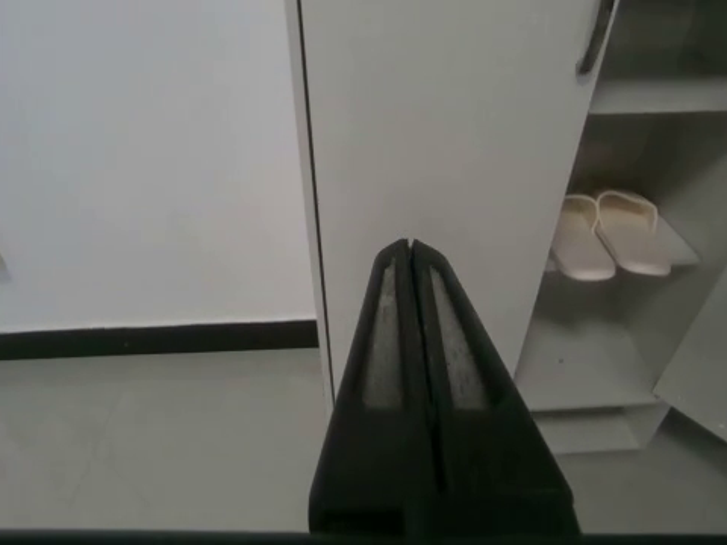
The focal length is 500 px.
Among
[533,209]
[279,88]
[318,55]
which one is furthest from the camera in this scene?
[279,88]

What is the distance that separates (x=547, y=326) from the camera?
72.3 cm

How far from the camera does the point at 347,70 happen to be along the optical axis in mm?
341

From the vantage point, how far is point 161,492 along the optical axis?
670 millimetres

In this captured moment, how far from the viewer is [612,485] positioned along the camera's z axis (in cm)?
67.5

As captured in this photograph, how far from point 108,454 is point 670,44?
907 mm

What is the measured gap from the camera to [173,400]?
2.537 feet

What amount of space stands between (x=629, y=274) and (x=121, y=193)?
70.5 centimetres

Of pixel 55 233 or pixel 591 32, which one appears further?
pixel 55 233

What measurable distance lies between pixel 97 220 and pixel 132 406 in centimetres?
29.3

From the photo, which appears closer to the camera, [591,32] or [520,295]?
[591,32]

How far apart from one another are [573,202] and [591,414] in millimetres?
341

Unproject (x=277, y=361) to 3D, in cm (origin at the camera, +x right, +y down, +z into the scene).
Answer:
(-14.3, 14.7, 82.3)

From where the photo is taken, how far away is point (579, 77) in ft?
1.178

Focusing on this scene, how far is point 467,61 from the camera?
13.60 inches

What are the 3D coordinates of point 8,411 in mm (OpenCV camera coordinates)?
(-551, 215, 768)

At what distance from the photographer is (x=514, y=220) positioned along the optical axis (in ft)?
1.425

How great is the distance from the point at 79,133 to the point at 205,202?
16.5 centimetres

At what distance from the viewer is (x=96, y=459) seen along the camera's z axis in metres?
0.708

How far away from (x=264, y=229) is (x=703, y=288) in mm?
547

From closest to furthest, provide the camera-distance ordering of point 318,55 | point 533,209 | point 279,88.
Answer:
point 318,55, point 533,209, point 279,88

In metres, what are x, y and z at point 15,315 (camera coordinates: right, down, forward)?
(-0.546, 0.068, 0.779)

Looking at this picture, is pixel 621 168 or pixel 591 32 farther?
pixel 621 168
